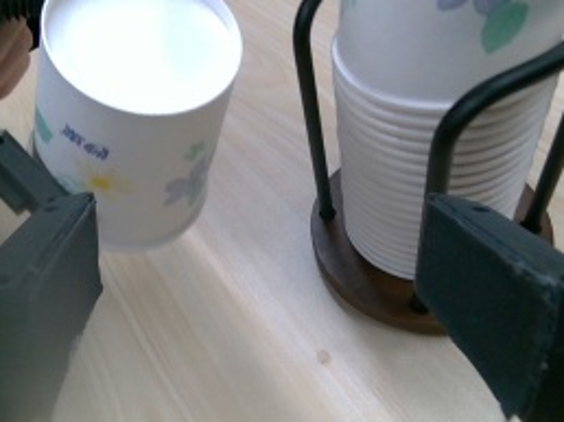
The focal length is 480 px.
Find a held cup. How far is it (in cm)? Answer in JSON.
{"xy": [136, 95], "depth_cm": 11.7}
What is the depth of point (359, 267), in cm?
22.2
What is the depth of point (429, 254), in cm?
9.3
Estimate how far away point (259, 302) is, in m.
0.24
